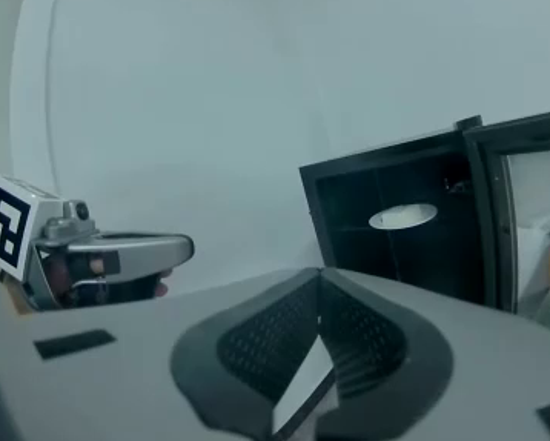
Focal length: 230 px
For the surface at (283, 31) and the surface at (377, 85), how much farther from the camera is the first? Tell me briefly.
The depth of the surface at (283, 31) exceeds that of the surface at (377, 85) by 18.9 cm.

For the surface at (143, 14) and the surface at (473, 165), how much farther from the camera is the first? Tell me briefly.
The depth of the surface at (143, 14) exceeds that of the surface at (473, 165) by 32.6 cm.

For the surface at (326, 8) and the surface at (401, 3), how much farther from the camera is the first? Tell me briefly.
The depth of the surface at (326, 8) exceeds that of the surface at (401, 3) by 20.5 cm.

Let me know the depth of the surface at (340, 159). Tell me briefly.
In camera coordinates, the surface at (340, 159) has a depth of 44.5 cm.

Distance from the surface at (143, 14) to the surface at (377, 85)? Tell me briefly.
Measured point to point, the surface at (377, 85) and the surface at (143, 14) are 88.6 cm apart.

